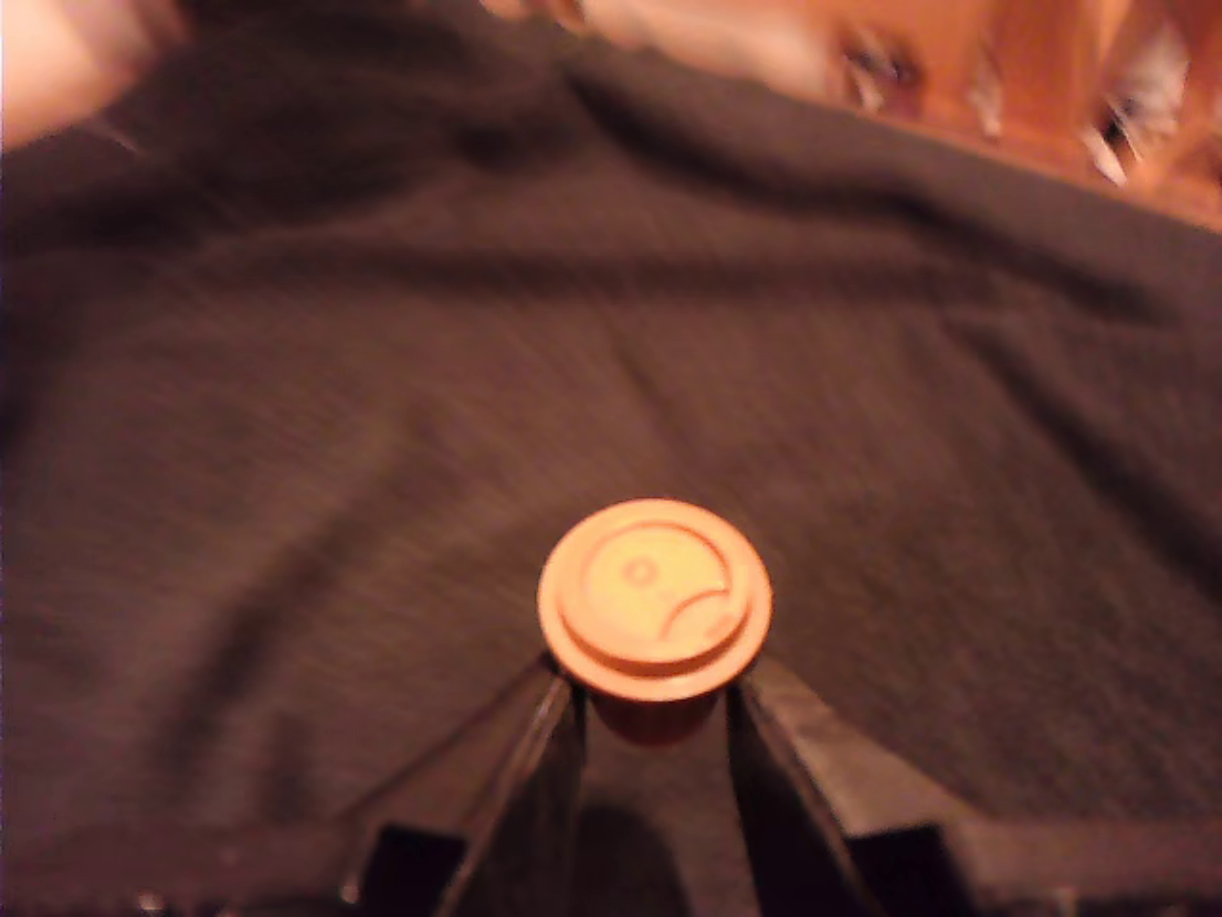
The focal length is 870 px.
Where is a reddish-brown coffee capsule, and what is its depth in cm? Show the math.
Location: (655, 597)
Edge pixels: (537, 600), (770, 600)
Apparent span = 770 - 537 = 233 px
Physical span ≈ 3.0 cm
Distance from the camera = focal length · physical span / apparent span = 870 · 3.0 / 233 = 11.2 cm
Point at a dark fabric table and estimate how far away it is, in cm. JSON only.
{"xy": [287, 480], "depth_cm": 25.4}
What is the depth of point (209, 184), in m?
0.32
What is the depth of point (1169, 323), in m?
0.26
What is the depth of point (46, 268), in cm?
30.9
